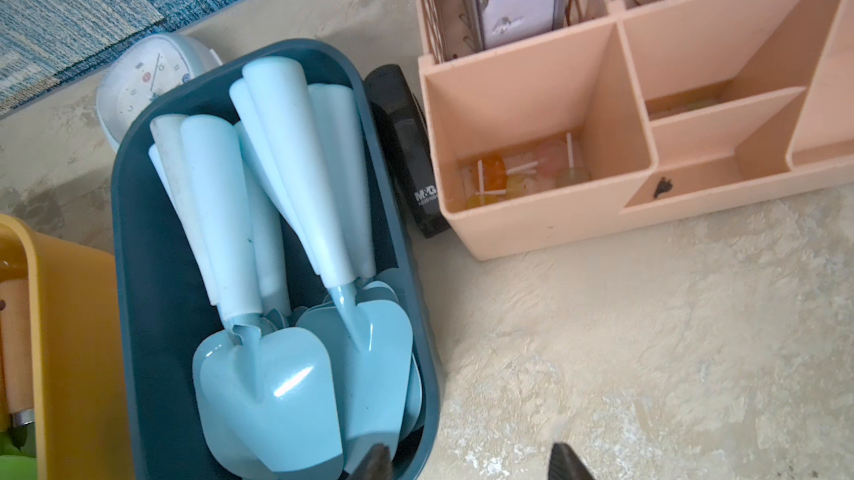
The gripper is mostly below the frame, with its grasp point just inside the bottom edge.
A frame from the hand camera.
* **left-right and up-down from the gripper axis to the peach desk organizer at (539, 219):** right 0.03 meters and up 0.04 meters
* **left-right and up-down from the gripper axis to the black stapler at (406, 152):** left 0.04 meters and up 0.06 meters
* **the light blue shovels at (267, 388) lateral displacement relative to the gripper:** left 0.10 meters
* **the black stapler at (406, 152) approach depth from the jaw tips:** 0.16 meters
* **jaw tips to the dark blue box at (149, 295) forward along the tool axis:** 0.11 meters
